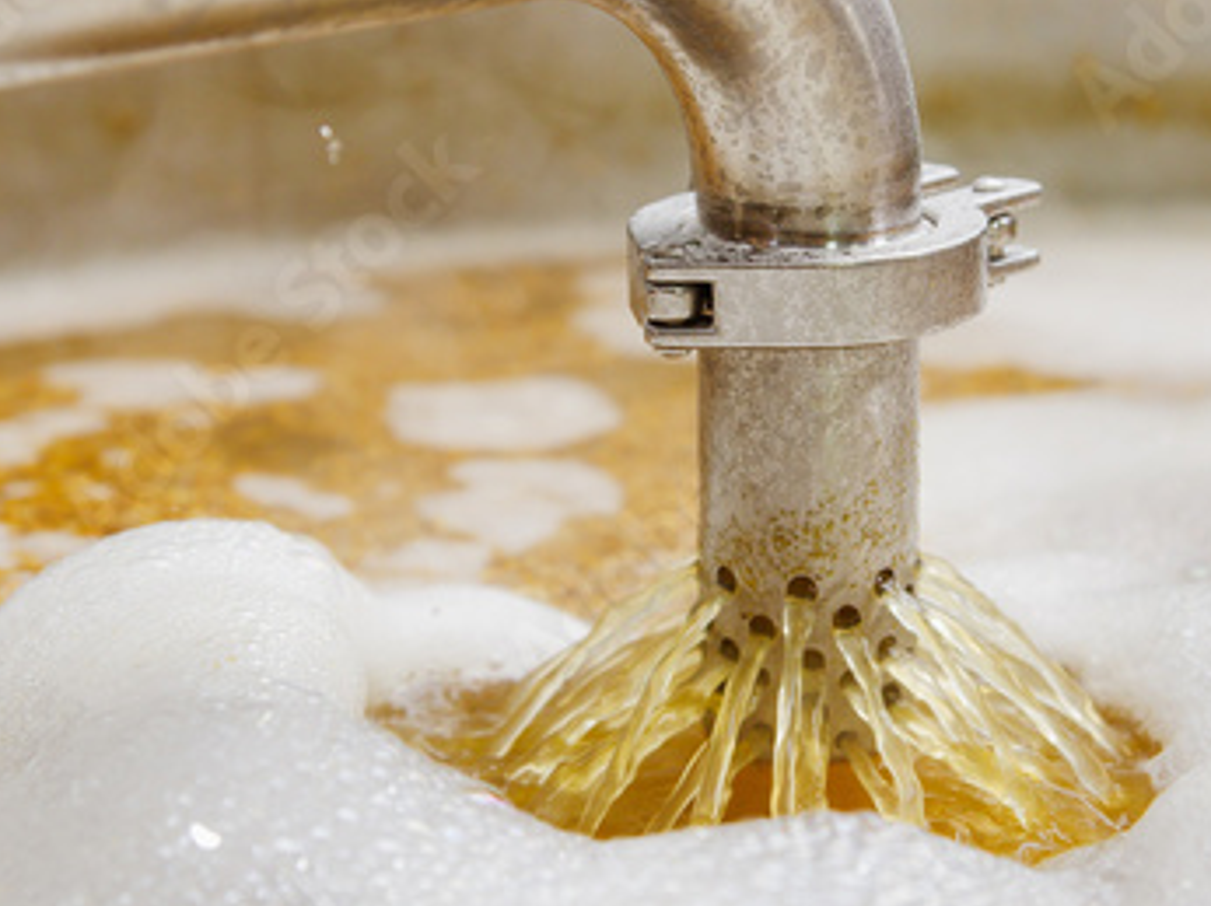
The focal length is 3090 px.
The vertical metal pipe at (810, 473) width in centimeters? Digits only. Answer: 4.6
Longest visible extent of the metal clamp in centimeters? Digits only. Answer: 8.2
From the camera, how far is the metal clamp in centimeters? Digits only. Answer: 62.5
